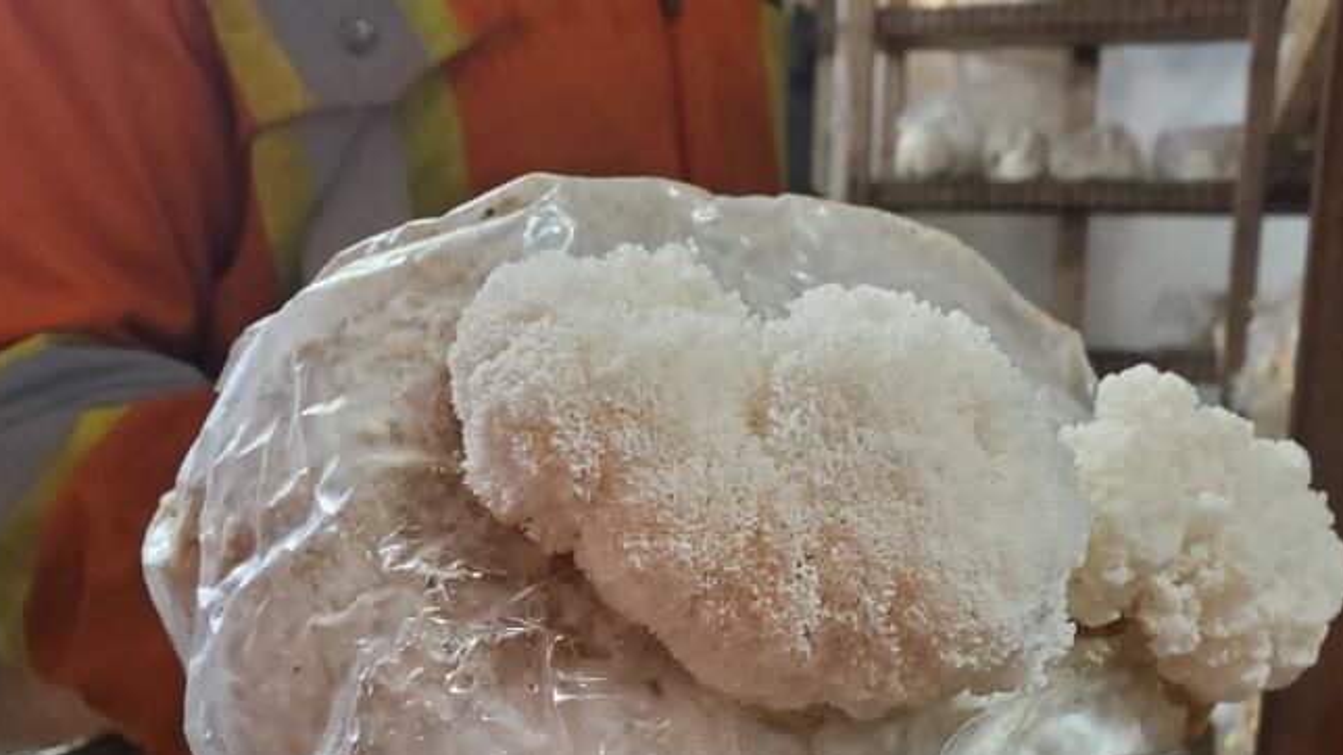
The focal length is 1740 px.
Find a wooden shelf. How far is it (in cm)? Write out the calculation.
Location: (1072, 199)
Edge pixels: (868, 195), (1306, 199)
Size in pixels = √((1306 − 868)² + (199 − 195)²) = 438 px
Physical size ≈ 65.0 cm
Depth = focal length × physical size ÷ size in pixels = 1740 × 65.0 ÷ 438 = 258.2 cm
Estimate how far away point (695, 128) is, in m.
1.211
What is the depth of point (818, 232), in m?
1.056
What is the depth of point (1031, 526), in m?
0.939
